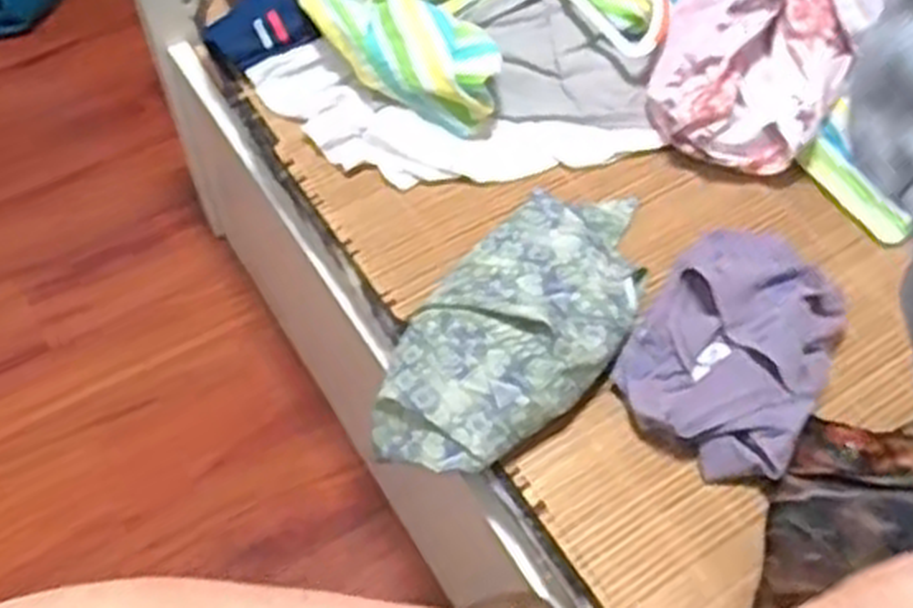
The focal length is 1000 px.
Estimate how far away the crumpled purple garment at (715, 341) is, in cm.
80.6
